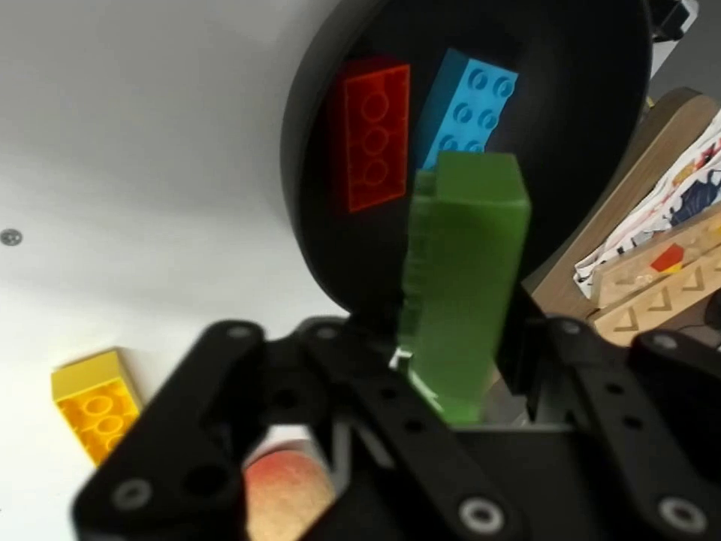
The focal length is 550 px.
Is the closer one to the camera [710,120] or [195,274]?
[195,274]

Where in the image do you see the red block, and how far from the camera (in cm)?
[376, 139], 23.7 cm

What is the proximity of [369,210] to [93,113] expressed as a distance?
0.129m

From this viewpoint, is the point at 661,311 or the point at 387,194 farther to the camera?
the point at 661,311

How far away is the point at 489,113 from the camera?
245mm

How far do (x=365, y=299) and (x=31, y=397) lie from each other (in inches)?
6.51

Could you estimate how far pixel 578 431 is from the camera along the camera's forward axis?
0.312 feet

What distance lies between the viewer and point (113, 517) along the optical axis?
72 mm

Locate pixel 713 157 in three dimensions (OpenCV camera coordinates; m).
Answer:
(0.315, -0.101, 0.507)

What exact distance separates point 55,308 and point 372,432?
7.86 inches

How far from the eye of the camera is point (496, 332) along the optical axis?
0.474 ft

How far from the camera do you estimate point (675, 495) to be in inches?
2.83

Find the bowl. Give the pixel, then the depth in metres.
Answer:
(569, 121), 0.262 metres

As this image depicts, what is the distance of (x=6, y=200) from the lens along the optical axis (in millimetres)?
204

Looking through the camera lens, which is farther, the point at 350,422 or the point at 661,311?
the point at 661,311

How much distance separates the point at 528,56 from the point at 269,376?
0.209 metres

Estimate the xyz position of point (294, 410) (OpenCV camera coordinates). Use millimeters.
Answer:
(-14, 29, 114)

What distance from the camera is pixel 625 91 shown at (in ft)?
0.784

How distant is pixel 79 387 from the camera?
0.814 feet
